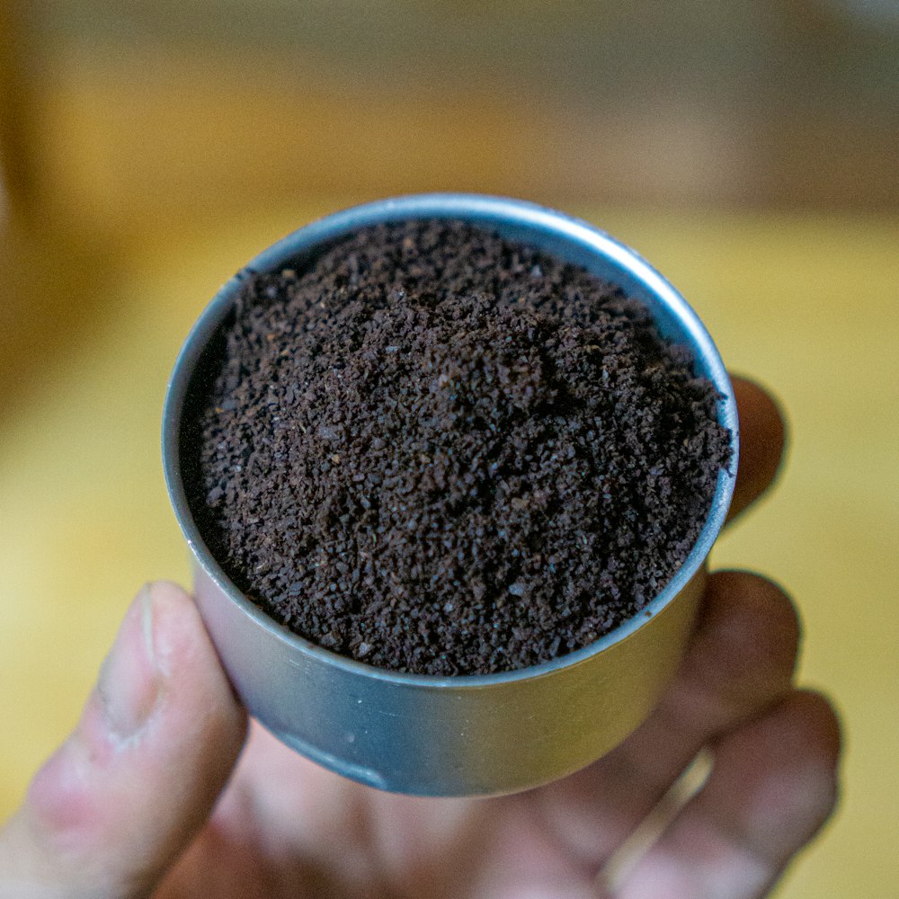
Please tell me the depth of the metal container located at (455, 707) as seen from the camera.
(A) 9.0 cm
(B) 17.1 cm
B
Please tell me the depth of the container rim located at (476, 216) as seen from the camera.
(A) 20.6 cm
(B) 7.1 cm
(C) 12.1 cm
A
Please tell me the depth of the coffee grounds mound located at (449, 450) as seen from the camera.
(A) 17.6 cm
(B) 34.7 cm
A
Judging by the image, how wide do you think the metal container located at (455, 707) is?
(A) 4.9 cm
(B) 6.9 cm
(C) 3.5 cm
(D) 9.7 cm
B
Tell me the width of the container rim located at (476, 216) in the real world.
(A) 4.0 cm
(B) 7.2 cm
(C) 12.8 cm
B
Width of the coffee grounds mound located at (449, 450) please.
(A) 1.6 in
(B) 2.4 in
B
